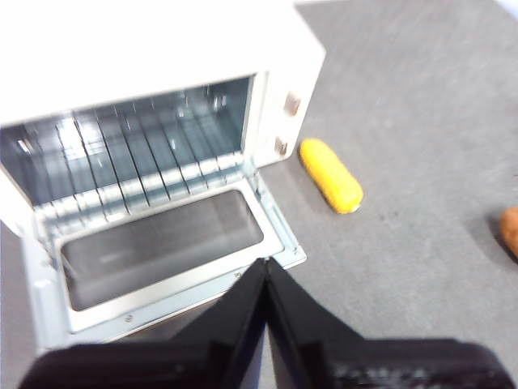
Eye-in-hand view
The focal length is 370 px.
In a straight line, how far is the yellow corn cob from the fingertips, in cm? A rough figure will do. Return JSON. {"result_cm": 40}
